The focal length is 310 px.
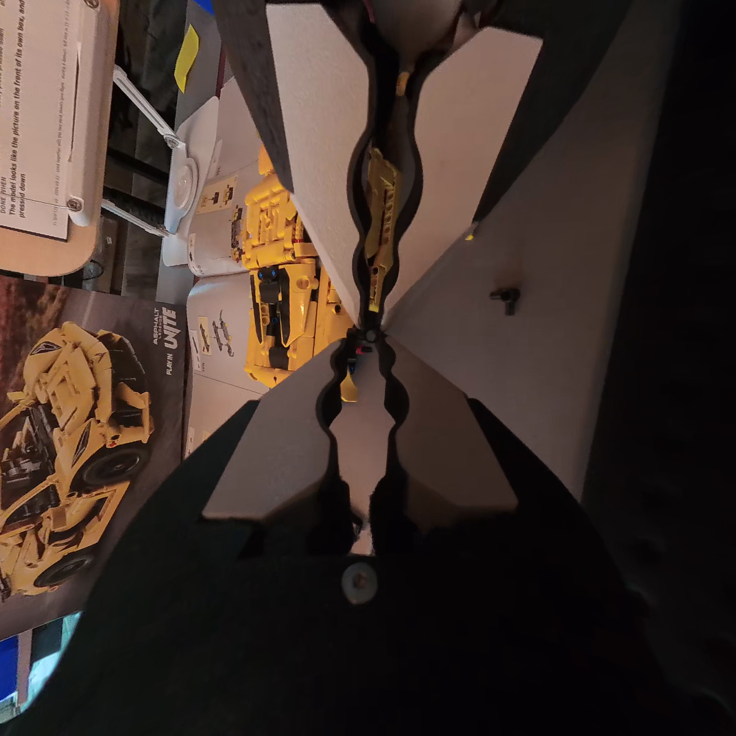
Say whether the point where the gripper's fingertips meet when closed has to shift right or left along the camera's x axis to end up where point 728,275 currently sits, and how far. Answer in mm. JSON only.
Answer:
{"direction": "right", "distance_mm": 127}

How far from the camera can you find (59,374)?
35.4 cm

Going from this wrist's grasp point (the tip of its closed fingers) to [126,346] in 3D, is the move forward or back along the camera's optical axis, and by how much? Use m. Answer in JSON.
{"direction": "forward", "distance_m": 0.246}

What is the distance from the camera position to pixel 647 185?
134 mm

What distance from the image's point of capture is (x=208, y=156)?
1.406 feet

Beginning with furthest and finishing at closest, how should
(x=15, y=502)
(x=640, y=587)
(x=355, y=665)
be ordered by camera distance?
(x=15, y=502)
(x=640, y=587)
(x=355, y=665)

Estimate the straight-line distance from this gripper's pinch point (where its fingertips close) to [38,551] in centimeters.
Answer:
46.4

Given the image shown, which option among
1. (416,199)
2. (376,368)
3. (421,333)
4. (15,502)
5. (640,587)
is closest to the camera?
(416,199)

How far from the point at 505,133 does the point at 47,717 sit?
0.137m

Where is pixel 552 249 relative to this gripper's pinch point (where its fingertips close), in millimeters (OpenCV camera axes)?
(97, -48, 10)

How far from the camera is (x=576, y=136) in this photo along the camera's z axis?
158mm

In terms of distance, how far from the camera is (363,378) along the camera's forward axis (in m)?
0.241

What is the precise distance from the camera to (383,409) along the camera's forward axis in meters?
0.228

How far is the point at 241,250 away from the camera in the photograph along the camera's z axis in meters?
0.336

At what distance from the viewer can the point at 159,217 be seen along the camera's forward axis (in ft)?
5.393

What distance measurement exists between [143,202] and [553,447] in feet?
7.062

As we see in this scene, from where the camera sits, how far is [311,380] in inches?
4.02

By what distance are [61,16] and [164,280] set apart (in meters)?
0.301

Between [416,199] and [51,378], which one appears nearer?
[416,199]

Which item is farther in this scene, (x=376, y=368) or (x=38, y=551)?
(x=38, y=551)

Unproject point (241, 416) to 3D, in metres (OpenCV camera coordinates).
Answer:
(-0.036, 0.014, 0.088)

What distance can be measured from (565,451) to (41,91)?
53.9 centimetres

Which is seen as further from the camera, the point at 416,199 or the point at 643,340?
the point at 643,340

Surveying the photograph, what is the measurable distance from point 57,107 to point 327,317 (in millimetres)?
376

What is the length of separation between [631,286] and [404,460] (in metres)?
0.133

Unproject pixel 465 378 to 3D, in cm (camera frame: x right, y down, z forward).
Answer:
(6.0, 0.6, 19.0)

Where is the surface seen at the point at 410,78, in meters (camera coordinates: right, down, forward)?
(0.014, -0.093, 0.099)
